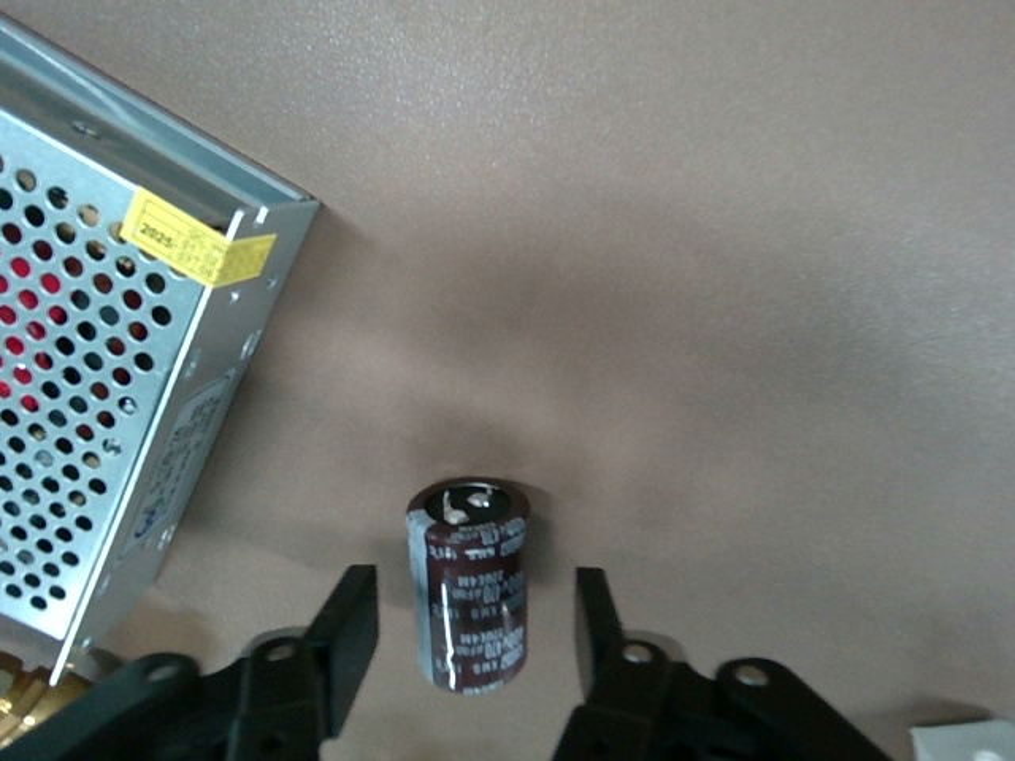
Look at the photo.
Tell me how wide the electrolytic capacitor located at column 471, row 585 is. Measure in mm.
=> 27 millimeters
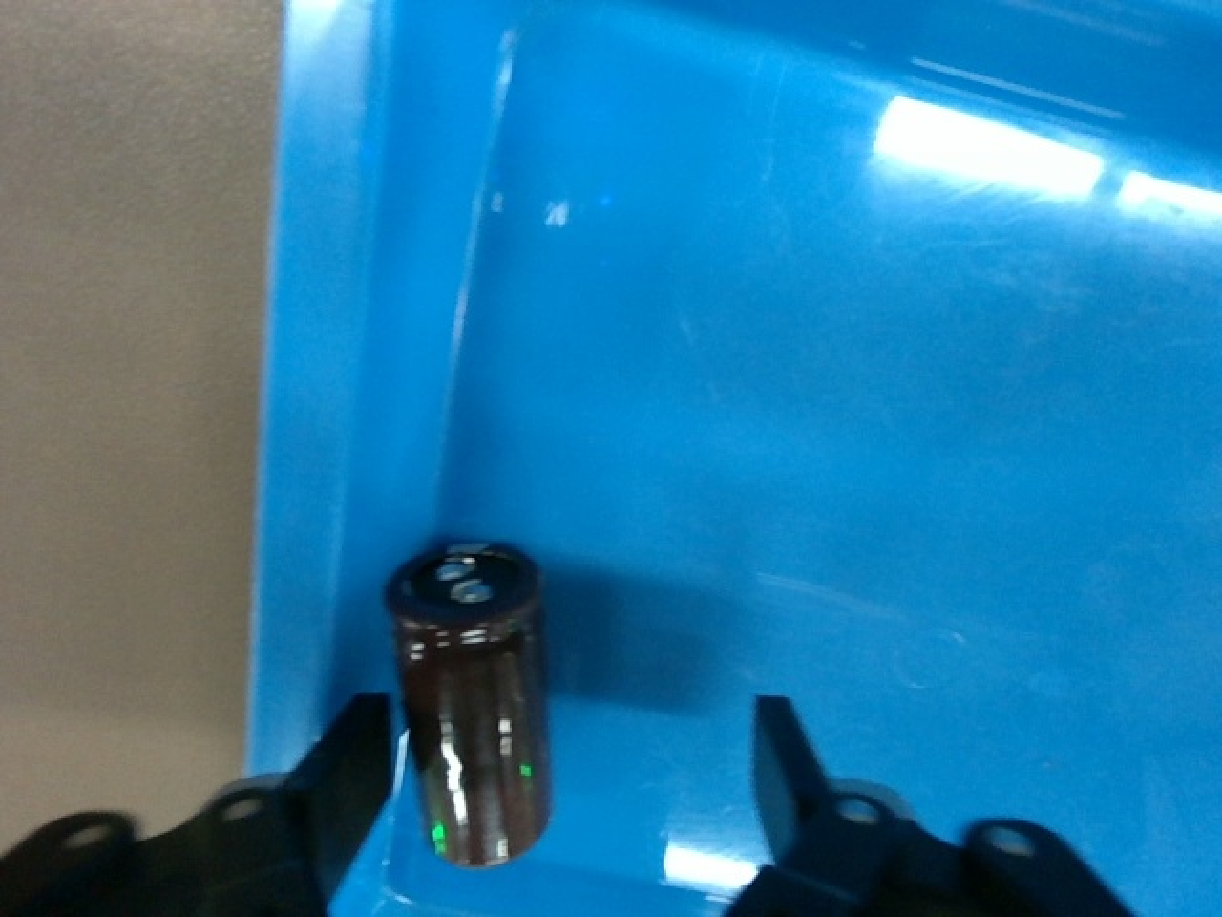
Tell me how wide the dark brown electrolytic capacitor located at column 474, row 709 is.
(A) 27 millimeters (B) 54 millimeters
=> (A)
